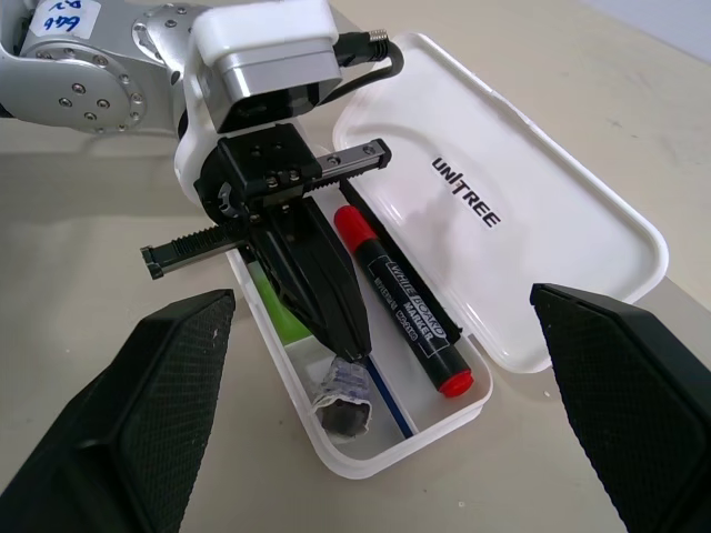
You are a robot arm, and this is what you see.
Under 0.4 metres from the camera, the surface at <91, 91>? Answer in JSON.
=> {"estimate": true}
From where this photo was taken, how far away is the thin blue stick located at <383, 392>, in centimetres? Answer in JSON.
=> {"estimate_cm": 20.4}
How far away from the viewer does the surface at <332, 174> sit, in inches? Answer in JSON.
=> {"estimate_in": 7.6}
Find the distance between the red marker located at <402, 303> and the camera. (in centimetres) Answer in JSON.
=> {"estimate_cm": 22.2}
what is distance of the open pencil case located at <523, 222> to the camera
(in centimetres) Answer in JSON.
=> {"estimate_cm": 20.9}
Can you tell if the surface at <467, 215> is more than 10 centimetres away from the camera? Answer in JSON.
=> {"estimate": true}
